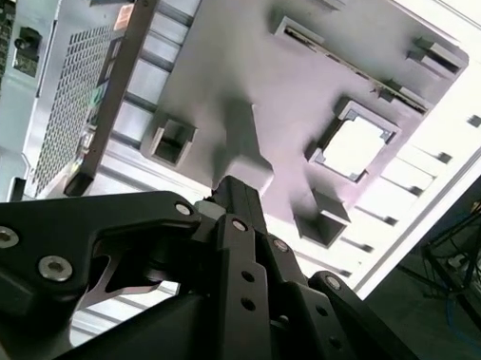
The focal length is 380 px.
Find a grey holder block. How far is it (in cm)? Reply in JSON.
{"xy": [322, 230], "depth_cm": 37.8}
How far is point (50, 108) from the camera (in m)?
0.200
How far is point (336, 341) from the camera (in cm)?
8.8
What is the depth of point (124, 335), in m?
0.072
